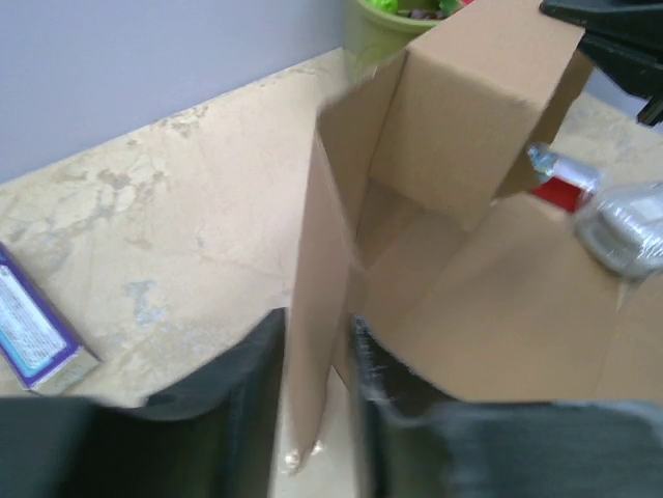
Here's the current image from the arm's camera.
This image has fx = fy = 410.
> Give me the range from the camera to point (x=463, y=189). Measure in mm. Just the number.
185
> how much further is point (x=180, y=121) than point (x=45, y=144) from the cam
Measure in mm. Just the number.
78
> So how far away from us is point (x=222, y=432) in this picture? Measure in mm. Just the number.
62
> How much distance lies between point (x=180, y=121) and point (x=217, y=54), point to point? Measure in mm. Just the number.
112
